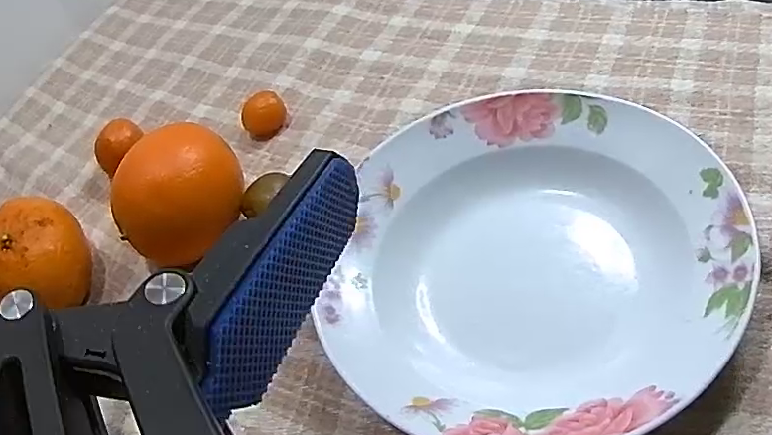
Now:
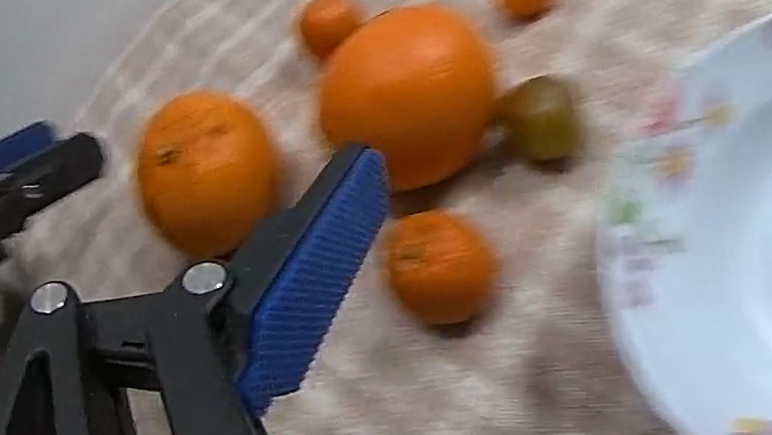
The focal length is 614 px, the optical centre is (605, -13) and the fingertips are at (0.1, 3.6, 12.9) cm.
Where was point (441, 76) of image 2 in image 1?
[197, 172]
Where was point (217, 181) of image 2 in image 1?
[44, 264]
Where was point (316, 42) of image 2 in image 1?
[109, 160]
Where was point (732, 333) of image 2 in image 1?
[405, 343]
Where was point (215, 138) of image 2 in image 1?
[41, 229]
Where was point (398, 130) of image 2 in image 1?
[168, 213]
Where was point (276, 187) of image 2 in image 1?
[90, 274]
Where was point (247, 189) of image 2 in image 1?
[68, 273]
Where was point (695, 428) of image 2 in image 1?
[378, 407]
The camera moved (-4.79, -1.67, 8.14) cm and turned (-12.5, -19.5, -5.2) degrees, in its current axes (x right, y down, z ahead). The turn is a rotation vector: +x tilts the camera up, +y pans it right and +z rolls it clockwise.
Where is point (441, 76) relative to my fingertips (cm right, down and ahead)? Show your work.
Match in image 1: (197, 172)
Lens distortion: too large to triangulate
Depth by eye: about 20.8 cm
Right of the camera: about -5.8 cm
Down from the camera: about 3.1 cm
Offset = (right, down, depth) - fingertips = (-5.8, 3.1, 20.8) - (0.1, 3.6, 12.9) = (-5.9, -0.5, 7.9) cm
Between the fingers? no
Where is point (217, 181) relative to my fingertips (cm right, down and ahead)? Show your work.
Match in image 1: (44, 264)
Lens distortion: too large to triangulate
Depth by eye: about 19.7 cm
Right of the camera: about -15.3 cm
Down from the camera: about 7.7 cm
Offset = (right, down, depth) - fingertips = (-15.3, 7.7, 19.7) - (0.1, 3.6, 12.9) = (-15.4, 4.1, 6.8) cm
Between the fingers? no
